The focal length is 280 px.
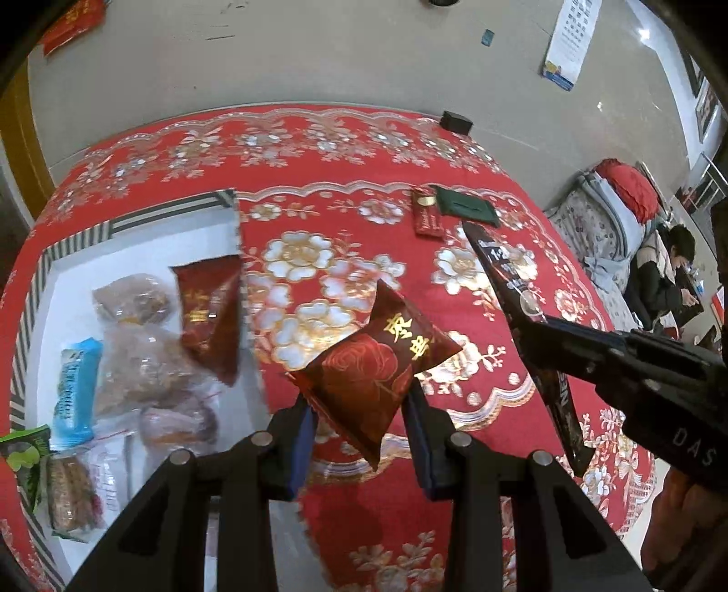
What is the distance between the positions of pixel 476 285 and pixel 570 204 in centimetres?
111.6

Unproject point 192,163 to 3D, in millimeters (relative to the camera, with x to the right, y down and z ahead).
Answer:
(-214, -192, 274)

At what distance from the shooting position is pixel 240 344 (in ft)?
0.574

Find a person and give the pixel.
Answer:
(669,282)

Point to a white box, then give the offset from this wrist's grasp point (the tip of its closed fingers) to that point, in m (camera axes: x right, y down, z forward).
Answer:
(137, 245), offset (-0.206, -0.097, 0.063)

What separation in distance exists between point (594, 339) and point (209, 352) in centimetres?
19.4

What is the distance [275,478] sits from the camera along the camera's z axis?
65 millimetres

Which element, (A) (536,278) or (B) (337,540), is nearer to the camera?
(B) (337,540)

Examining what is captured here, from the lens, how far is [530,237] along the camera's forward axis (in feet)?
1.096

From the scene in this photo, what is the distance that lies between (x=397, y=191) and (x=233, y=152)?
0.222 metres

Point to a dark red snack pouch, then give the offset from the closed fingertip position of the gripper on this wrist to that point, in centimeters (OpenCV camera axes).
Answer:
(378, 360), offset (0.7, -1.7, -2.7)

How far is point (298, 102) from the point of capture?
0.433 meters

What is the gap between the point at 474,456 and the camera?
68 millimetres

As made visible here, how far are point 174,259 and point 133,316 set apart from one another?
2.98 inches

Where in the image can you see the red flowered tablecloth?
(318, 228)

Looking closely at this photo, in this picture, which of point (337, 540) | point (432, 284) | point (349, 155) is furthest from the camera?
point (349, 155)

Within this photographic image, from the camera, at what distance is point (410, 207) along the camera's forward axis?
11.77 inches

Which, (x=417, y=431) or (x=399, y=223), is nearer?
(x=417, y=431)

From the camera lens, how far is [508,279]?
126 mm

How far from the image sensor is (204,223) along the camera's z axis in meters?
0.215

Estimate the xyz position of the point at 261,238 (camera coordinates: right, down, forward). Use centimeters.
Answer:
(-8.7, -6.6, 23.1)
